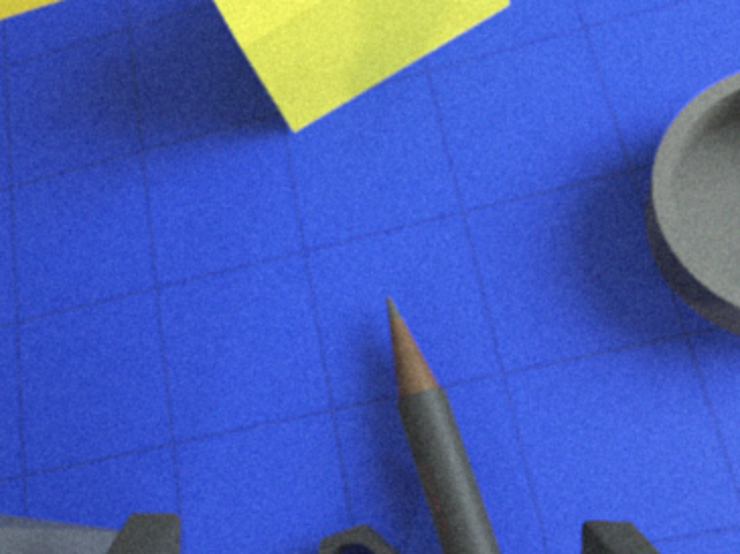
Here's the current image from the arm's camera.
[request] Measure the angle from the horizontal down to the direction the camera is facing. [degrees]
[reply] 71 degrees
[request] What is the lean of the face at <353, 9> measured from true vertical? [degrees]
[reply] 0 degrees
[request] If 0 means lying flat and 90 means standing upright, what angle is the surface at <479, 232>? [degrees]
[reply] 0 degrees
